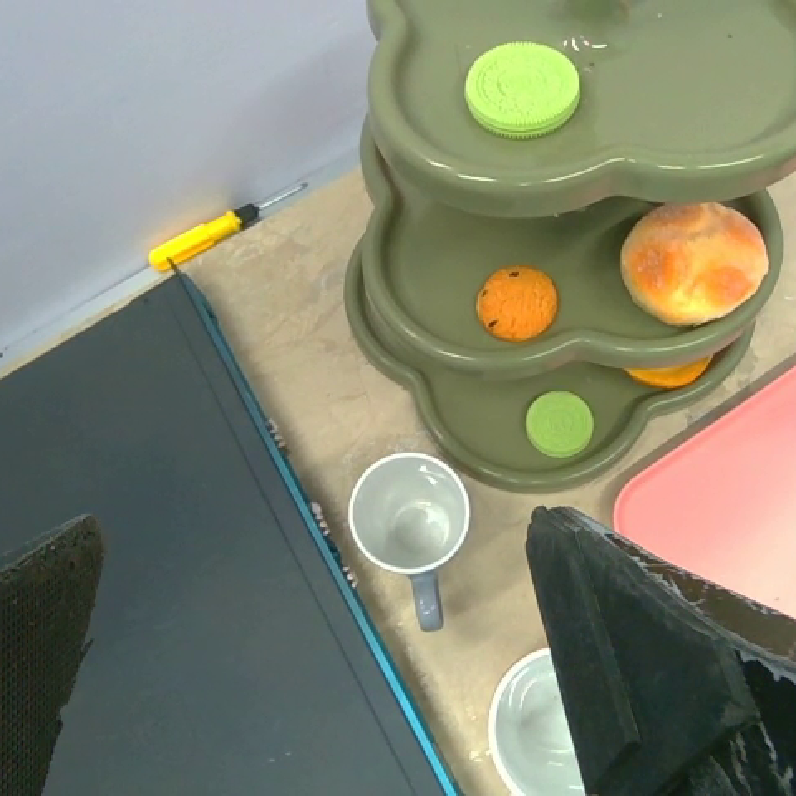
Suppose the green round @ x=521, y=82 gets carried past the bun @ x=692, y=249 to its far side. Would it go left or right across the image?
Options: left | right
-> right
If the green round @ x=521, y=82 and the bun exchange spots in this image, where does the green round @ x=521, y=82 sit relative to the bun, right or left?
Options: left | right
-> right
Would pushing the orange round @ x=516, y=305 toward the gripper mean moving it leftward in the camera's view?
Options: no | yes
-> yes
